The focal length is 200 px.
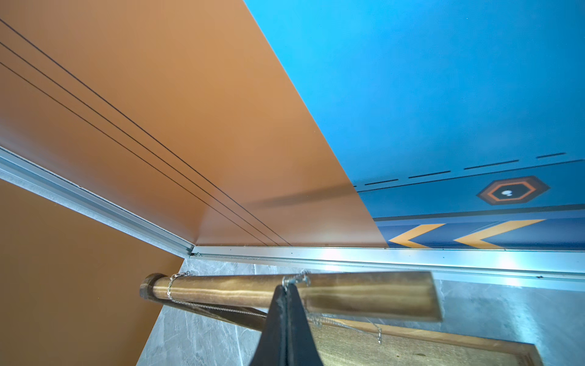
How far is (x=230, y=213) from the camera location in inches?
15.81

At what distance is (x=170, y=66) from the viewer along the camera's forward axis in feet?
0.58

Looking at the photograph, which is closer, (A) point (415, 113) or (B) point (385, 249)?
(A) point (415, 113)

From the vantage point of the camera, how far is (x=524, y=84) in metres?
0.13

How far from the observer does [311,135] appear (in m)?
0.20

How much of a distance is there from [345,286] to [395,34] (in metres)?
0.14

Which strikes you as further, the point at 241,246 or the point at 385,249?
the point at 241,246

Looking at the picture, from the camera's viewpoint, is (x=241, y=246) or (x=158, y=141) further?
(x=241, y=246)

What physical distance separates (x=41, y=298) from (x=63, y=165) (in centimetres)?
27.9

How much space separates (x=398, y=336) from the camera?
26.6cm

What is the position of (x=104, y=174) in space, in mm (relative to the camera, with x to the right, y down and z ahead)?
(-354, -8, 399)

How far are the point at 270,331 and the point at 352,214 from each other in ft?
0.83

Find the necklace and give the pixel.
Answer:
[296,279]

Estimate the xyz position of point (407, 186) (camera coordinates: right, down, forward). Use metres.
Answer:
(0.134, 0.008, 0.226)

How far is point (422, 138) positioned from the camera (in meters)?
0.18

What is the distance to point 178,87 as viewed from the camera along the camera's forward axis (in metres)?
0.19

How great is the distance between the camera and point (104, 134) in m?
0.29

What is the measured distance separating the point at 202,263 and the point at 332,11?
2.036 ft
